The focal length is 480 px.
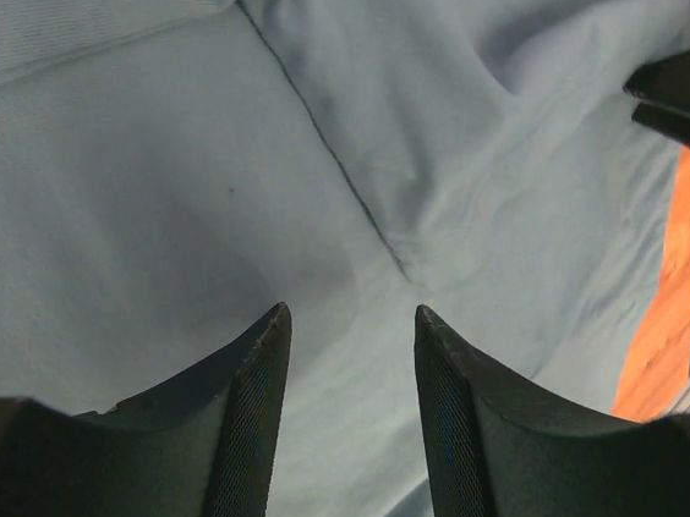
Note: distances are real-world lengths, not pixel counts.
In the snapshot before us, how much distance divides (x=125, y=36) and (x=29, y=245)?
52mm

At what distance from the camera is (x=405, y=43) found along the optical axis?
0.475 feet

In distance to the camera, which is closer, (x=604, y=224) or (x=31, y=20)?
(x=31, y=20)

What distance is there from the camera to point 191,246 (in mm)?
129

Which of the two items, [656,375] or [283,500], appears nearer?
[283,500]

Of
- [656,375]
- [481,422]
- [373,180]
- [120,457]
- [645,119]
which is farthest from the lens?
[656,375]

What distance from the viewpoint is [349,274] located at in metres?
0.16

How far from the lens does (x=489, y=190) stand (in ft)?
0.64

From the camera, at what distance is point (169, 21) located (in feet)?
0.36

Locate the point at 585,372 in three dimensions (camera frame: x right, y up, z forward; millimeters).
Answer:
(153, -72, 299)

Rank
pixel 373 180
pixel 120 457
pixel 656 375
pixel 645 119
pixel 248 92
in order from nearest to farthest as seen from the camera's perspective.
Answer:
pixel 120 457 < pixel 248 92 < pixel 373 180 < pixel 645 119 < pixel 656 375

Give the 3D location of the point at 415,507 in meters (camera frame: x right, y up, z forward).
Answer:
(0.034, -0.119, 0.227)

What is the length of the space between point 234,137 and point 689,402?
0.52 m

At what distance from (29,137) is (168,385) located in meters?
0.06

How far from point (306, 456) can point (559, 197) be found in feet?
0.54

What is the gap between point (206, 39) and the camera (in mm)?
117

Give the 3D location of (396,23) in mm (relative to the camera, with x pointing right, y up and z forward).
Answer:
(16, 71, 142)

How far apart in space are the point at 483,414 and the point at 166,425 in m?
0.04

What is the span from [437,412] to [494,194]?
0.386 ft

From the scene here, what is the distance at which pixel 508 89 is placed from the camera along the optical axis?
0.17m

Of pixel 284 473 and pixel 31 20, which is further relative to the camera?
pixel 284 473

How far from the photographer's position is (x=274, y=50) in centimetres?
12.7

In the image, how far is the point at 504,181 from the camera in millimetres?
198
